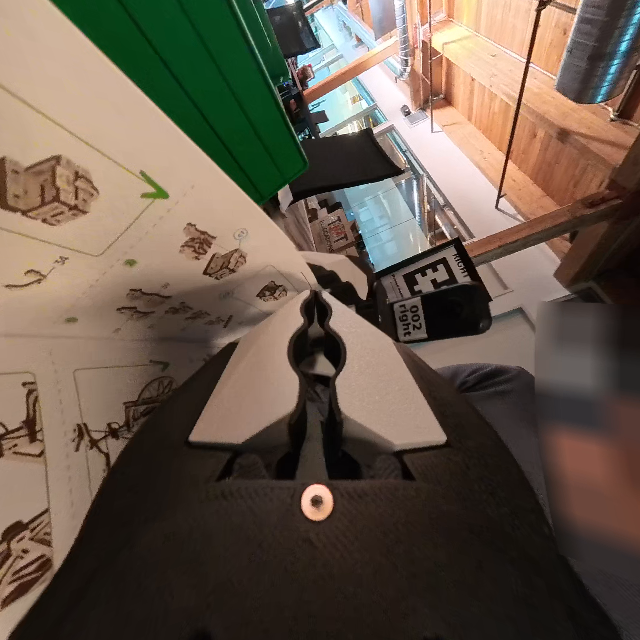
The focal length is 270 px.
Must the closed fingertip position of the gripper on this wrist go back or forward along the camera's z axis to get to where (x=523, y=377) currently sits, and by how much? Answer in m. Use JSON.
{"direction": "forward", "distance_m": 0.230}

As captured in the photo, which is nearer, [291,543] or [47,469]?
[291,543]

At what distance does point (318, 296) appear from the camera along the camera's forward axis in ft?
0.428

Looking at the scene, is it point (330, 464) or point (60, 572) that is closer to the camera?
point (60, 572)

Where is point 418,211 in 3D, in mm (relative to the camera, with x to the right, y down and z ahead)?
(1819, -2010, 4975)

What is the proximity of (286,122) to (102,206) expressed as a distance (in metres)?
0.160

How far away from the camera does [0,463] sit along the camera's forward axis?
0.240ft

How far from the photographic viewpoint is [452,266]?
2.925 feet

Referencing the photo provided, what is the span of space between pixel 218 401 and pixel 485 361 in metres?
3.800

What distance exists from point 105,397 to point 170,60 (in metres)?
0.187

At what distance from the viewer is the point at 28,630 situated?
0.130ft

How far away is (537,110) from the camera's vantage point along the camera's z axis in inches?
115.66

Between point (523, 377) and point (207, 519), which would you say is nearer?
point (207, 519)

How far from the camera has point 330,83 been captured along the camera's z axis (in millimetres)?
4979

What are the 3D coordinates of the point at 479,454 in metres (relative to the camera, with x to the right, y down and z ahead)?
(0.037, 0.031, 0.062)

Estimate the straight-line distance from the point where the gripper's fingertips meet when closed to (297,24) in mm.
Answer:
2245

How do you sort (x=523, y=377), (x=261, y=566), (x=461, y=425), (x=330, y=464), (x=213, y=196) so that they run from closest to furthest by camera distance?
(x=261, y=566) → (x=461, y=425) → (x=213, y=196) → (x=330, y=464) → (x=523, y=377)

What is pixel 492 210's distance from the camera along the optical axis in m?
4.076

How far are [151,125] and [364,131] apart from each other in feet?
4.473

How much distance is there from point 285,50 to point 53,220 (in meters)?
2.080

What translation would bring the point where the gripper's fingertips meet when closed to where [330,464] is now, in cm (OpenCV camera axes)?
(1.1, 17.3, 14.2)

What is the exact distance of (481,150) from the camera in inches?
179.14

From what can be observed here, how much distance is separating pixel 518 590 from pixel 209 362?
0.085 metres

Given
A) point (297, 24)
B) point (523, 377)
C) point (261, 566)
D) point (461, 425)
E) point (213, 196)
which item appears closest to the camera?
point (261, 566)

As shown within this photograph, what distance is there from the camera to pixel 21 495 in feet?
0.245

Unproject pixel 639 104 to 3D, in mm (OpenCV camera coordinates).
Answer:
(2789, -1883, 2347)

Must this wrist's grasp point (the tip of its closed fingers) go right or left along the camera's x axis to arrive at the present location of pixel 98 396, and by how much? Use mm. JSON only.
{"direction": "left", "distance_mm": 84}
